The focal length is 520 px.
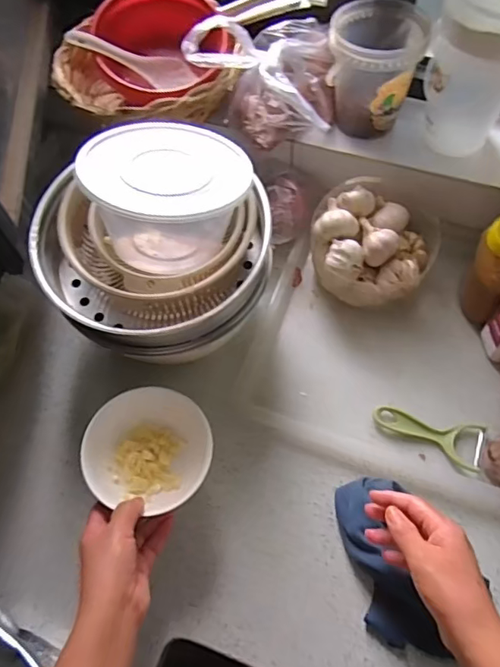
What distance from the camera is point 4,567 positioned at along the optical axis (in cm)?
56.9

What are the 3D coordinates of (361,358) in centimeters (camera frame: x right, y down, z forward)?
(14.4, 3.2, 66.4)

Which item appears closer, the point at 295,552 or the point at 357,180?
the point at 295,552

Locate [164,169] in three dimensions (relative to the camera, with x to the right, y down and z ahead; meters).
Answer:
(-0.087, -0.166, 0.519)

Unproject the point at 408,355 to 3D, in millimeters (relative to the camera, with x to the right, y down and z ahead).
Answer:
(205, 28, 664)

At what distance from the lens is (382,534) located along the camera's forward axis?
19.01 inches

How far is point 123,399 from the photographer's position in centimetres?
54.5

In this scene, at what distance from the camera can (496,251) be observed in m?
0.581

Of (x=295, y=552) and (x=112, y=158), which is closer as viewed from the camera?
(x=112, y=158)

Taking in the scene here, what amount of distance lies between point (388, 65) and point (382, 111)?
0.066m

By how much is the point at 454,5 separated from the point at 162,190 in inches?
14.21

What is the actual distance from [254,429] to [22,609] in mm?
310

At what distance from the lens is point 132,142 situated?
0.527m

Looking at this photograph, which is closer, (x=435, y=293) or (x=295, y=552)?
(x=295, y=552)

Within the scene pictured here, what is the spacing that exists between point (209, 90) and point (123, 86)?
11.7cm

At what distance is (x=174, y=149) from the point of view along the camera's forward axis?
0.536 metres

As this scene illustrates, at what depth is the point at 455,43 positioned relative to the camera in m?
0.565

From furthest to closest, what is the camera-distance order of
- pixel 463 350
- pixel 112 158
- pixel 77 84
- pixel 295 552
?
pixel 77 84 > pixel 463 350 > pixel 295 552 > pixel 112 158

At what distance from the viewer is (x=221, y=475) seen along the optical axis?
1.976 feet

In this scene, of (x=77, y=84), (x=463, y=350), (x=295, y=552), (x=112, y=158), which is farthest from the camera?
(x=77, y=84)

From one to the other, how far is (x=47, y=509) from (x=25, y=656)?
0.165 metres

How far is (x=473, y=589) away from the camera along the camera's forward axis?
0.395 metres

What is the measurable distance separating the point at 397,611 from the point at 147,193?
0.485 meters
